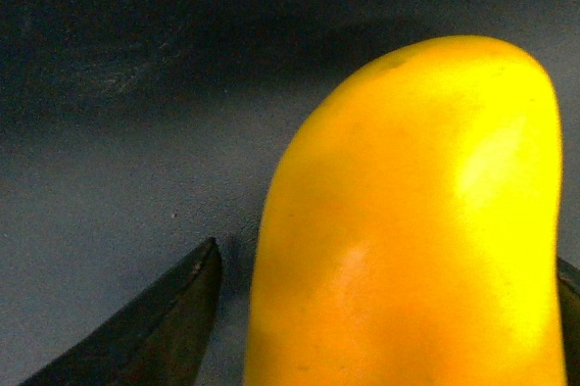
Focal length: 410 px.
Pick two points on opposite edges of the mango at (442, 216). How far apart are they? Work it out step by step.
True size ≈ 5.6 cm
Opposite edges: (262, 216), (558, 216)
Size in the image = 558 − 262 = 296 px
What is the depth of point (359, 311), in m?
0.07
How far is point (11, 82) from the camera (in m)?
0.11
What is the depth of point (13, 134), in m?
0.11
